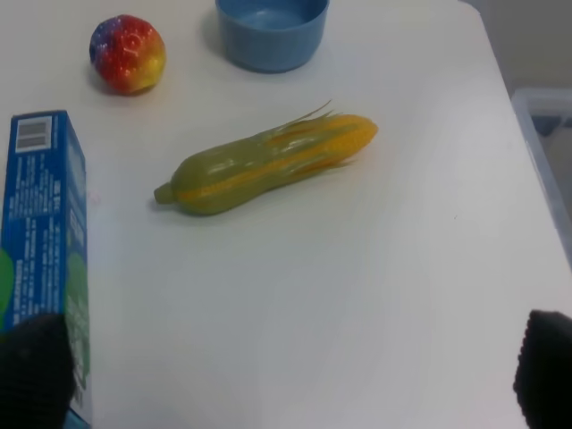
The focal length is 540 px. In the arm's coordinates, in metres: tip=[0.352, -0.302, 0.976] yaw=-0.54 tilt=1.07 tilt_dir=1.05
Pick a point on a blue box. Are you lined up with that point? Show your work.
Blue box: at (45, 242)
Going straight down, the gripper lands: below the picture
Gap right in the picture ≈ -0.164 m
Gap up in the picture ≈ 0.159 m
Picture right, in the arm's axes = (cos(yaw), sin(yaw)) = (cos(-0.54), sin(-0.54)) = (0.858, -0.514)
Picture up, in the arm's axes = (-sin(yaw), cos(yaw)) = (0.514, 0.858)
Move = gap right × picture right + gap up × picture up = -0.164 × (0.858, -0.514) + 0.159 × (0.514, 0.858) = (-0.059, 0.221) m
Goal = tip + move = (0.352, -0.302) + (-0.059, 0.221) = (0.293, -0.081) m
Length of the move = √((-0.059)² + 0.221²) = 0.229 m
Lined up (within 0.02 m)? 0.229 ≥ 0.02, so no
